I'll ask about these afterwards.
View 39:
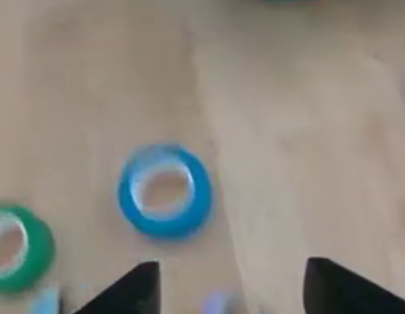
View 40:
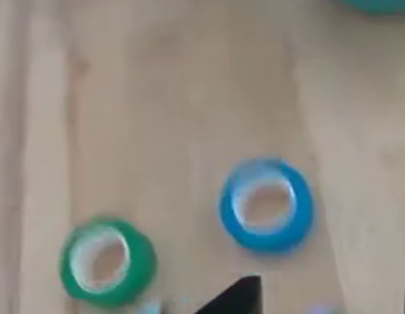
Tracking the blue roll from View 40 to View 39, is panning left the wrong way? No.
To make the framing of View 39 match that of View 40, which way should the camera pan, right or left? Left.
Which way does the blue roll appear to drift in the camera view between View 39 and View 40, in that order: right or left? Right.
